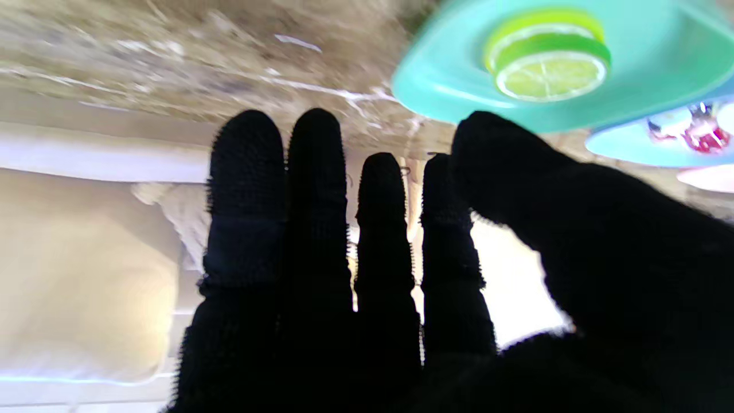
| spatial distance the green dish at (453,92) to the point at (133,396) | 38.1 centimetres |
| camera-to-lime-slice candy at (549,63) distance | 14.3 centimetres |
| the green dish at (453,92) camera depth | 19.7 centimetres |
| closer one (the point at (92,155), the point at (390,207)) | the point at (390,207) |
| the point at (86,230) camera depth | 32.2 centimetres |
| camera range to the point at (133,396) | 28.8 centimetres |
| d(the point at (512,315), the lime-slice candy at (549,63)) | 40.2 centimetres |
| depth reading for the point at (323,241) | 9.6 centimetres |
